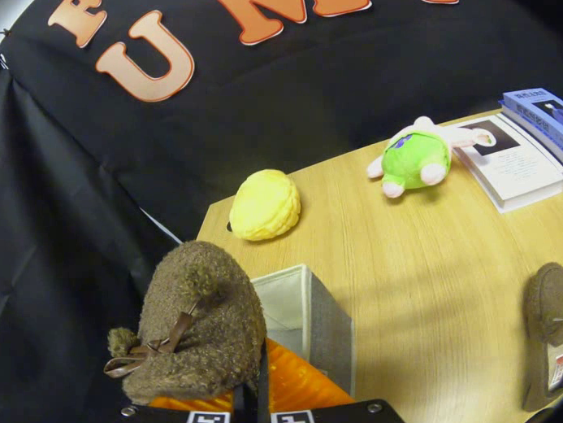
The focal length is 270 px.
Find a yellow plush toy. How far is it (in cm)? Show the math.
Pixel: (264, 210)
Edges: (231, 204), (300, 204)
Span in pixels = 300 - 231 = 69 px
Actual span ~ 13.7 cm
Depth = focal length * actual span / span in pixels = 270 * 13.7 / 69 = 53.6 cm
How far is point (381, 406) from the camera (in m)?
0.06
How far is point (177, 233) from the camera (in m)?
1.12
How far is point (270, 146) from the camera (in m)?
0.75
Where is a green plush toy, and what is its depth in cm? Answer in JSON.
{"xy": [412, 165], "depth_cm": 36.4}
